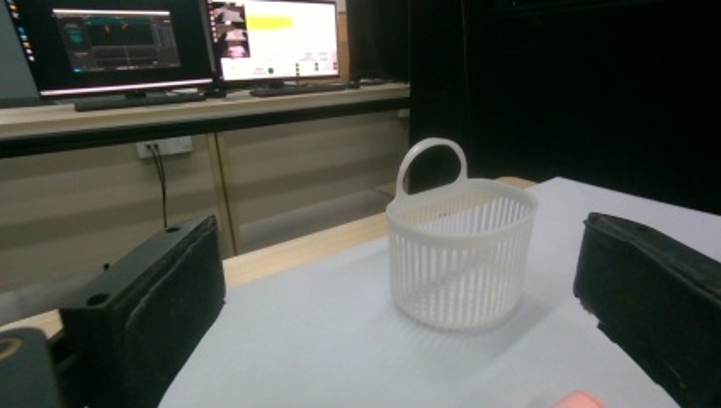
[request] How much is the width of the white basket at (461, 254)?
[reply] Around 114 millimetres
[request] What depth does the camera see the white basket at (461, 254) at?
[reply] Around 265 millimetres
